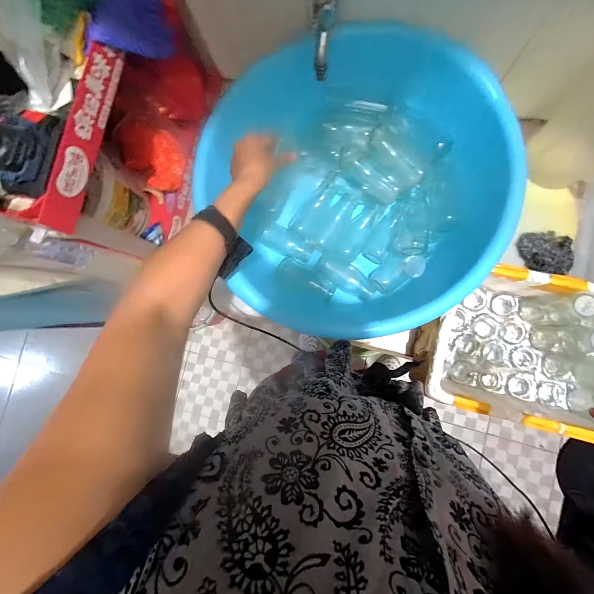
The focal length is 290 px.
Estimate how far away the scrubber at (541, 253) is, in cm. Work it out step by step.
Opposite edges: (517, 252), (574, 252)
True size ≈ 12.0 cm
Size in pixels = 574 - 517 = 57 px
Depth = focal length * true size / size in pixels = 290 * 12.0 / 57 = 61.1 cm
